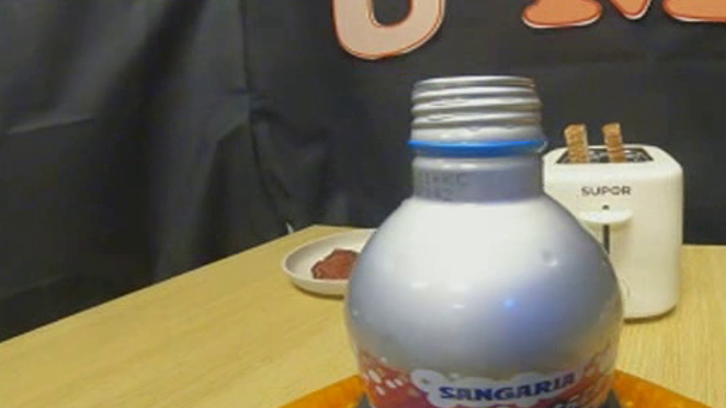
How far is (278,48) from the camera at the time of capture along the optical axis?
90.3 centimetres

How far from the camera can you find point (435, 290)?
0.086 meters

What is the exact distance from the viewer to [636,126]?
1.886 feet

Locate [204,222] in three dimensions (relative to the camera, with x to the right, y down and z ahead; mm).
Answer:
(-318, 39, 880)

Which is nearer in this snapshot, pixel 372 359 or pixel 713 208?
pixel 372 359

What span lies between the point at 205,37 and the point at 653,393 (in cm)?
96.9

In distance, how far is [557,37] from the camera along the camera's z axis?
2.005 feet

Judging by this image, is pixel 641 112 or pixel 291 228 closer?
pixel 641 112

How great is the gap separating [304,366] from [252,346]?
0.069 meters

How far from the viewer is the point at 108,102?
74.4 centimetres

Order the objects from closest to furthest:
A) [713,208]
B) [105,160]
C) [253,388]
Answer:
[253,388]
[713,208]
[105,160]

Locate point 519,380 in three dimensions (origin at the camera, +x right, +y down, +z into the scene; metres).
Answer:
(0.029, 0.040, 0.081)

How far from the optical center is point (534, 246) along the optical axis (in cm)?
8.5

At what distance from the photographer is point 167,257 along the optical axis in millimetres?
861

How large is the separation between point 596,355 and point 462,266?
0.124 ft

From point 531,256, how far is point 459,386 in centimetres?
3.3

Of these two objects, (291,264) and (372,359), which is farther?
(291,264)

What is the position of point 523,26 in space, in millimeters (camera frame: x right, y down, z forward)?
(234, -323, 639)

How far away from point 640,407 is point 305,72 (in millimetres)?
929

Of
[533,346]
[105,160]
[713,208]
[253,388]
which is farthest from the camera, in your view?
[105,160]

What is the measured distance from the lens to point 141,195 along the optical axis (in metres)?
0.823

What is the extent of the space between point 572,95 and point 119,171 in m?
0.793

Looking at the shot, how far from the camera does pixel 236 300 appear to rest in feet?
1.728
